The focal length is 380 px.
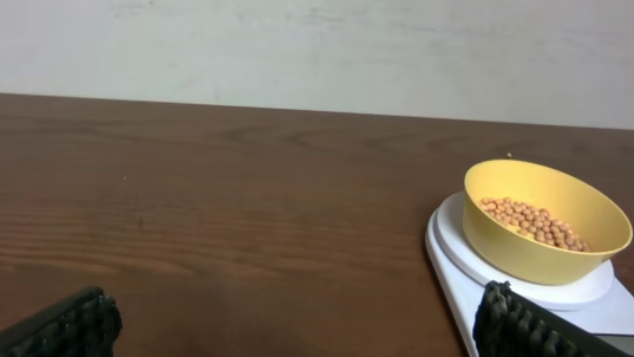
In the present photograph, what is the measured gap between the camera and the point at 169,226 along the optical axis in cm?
34.9

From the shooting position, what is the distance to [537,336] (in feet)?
0.262

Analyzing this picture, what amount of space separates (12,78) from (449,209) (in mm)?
622

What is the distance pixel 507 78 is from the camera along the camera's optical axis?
0.629 metres

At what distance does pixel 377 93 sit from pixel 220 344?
1.523 ft

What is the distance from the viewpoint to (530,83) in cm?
63.9

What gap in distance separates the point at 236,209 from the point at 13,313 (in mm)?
192

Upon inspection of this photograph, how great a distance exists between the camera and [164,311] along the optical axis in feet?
0.897

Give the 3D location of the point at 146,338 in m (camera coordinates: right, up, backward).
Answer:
(-0.115, -0.108, -0.254)

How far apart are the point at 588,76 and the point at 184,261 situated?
689 millimetres

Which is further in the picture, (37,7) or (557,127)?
(557,127)

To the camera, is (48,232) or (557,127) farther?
(557,127)

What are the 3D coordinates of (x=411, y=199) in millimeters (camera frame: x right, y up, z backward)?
(105, -23, -436)

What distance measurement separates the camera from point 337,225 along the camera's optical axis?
15.00 inches

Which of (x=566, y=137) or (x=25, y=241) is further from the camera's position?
(x=566, y=137)

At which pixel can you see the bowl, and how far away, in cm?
(546,226), 33.7 cm

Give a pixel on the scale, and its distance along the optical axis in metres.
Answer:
(456, 272), 0.312 metres

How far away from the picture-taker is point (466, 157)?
1.767 feet

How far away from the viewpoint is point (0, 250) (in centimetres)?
29.9
